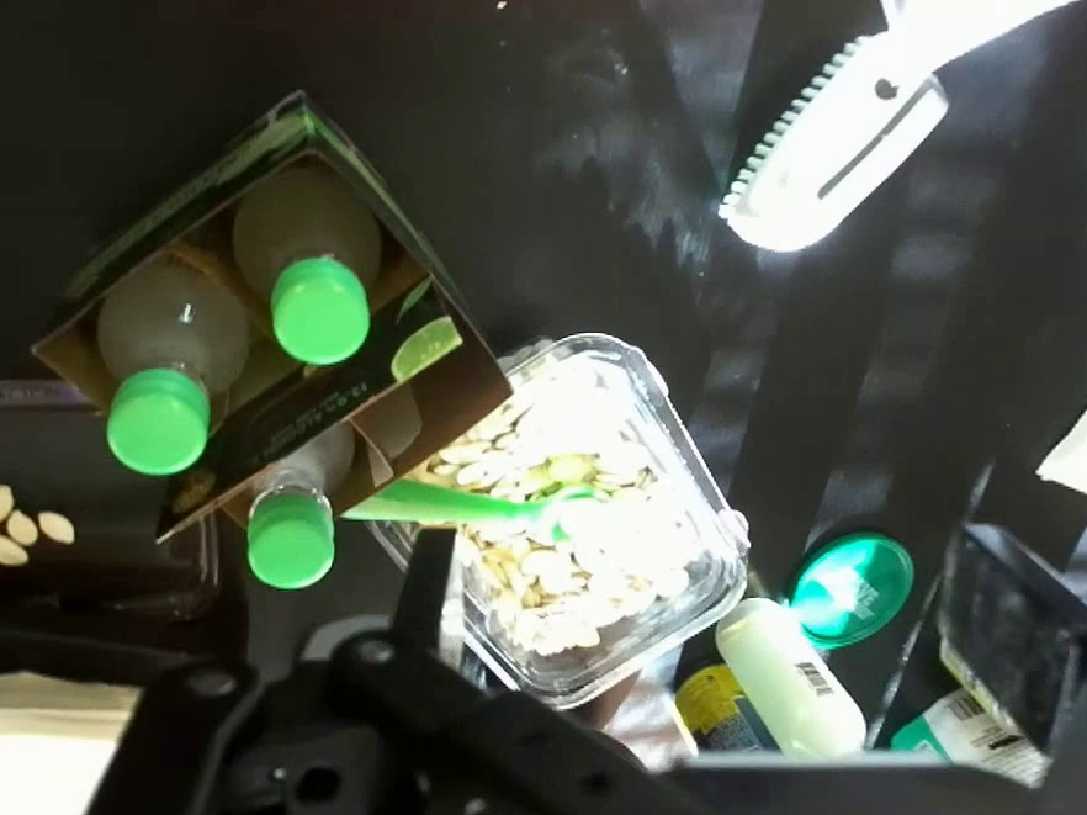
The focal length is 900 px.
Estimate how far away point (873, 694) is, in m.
0.64
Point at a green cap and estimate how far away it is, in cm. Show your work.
Position in the image: (157, 427)
Edge pixels: (157, 369), (157, 475)
Apparent size = 475 - 369 = 106 px
True size ≈ 2.9 cm
Depth = focal length × true size / apparent size = 900 × 2.9 / 106 = 24.6 cm
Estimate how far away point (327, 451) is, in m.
0.33
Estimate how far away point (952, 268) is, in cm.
48.3
